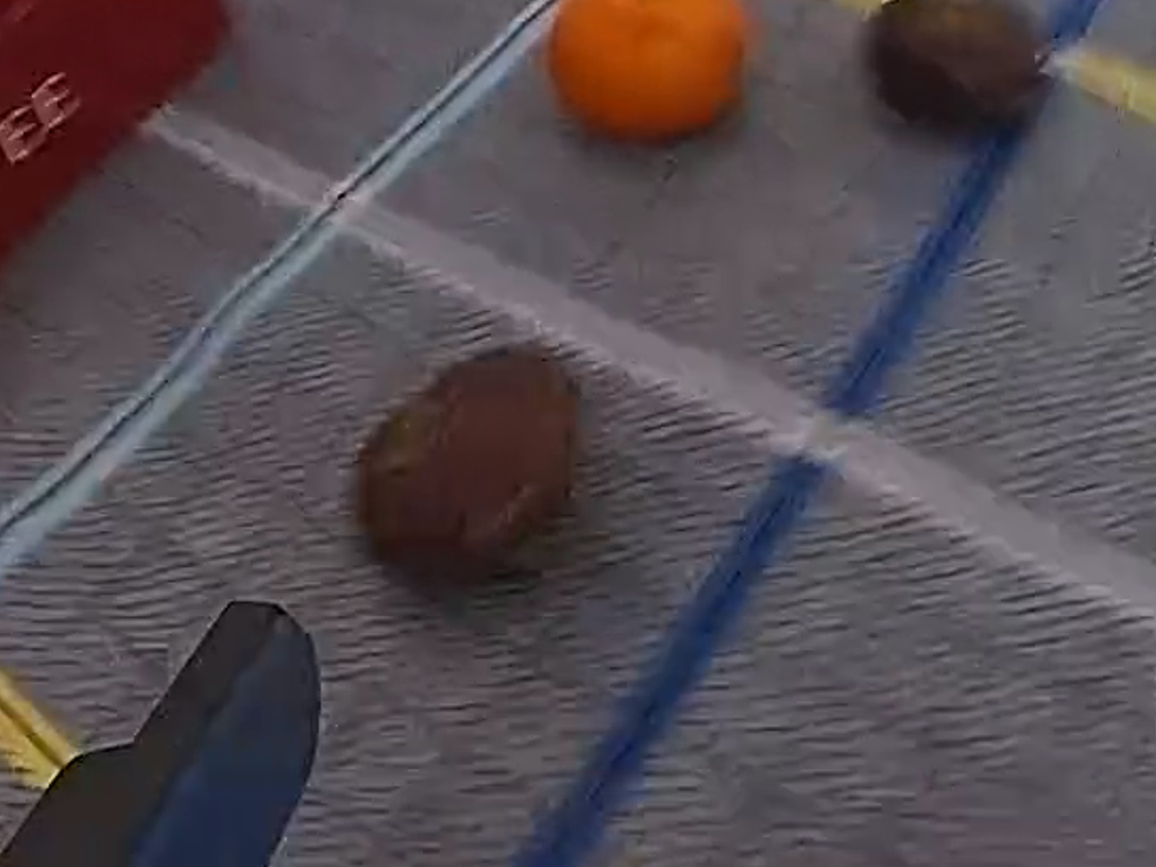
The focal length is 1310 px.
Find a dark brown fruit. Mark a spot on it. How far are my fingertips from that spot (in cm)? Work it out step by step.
Where the fingertips would meet: pixel (748, 635), depth ≈ 12.9 cm
Dark brown fruit: pixel (963, 64), depth ≈ 23.4 cm
Ahead = object depth - fingertip depth = 23.4 - 12.9 = 10.5 cm
Right of the fingertips ≈ 4.0 cm
Down from the fingertips ≈ -7.5 cm
Distance = sqrt(ahead^2 + right^2 + down^2) = sqrt(10.5^2 + 4.0^2 + (-7.5)^2) = 13.5 cm
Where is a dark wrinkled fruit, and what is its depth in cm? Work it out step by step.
Pixel: (468, 466)
Edges: (467, 358), (467, 583)
Size in pixels = 583 - 358 = 225 px
Real size ≈ 3.2 cm
Distance from the camera = focal length * real size / size in pixels = 1310 * 3.2 / 225 = 18.6 cm
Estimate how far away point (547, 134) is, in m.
0.250
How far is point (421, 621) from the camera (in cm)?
17.9
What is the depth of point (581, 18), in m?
0.234
